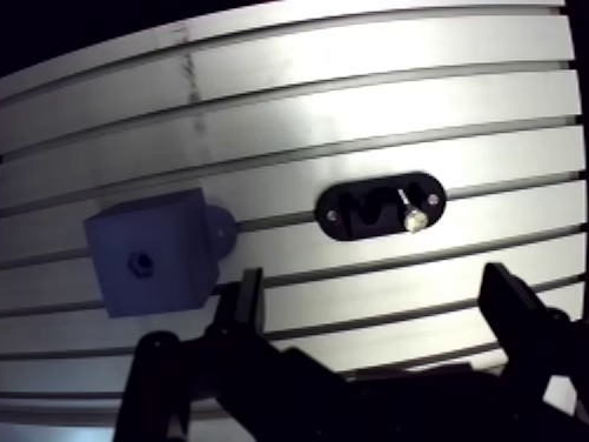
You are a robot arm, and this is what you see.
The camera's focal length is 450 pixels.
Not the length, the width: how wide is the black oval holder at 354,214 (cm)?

I'd put it at 4.5 cm.

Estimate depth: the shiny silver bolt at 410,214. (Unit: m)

Its depth is about 0.305 m.

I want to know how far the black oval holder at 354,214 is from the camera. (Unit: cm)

It's 34.3 cm away.

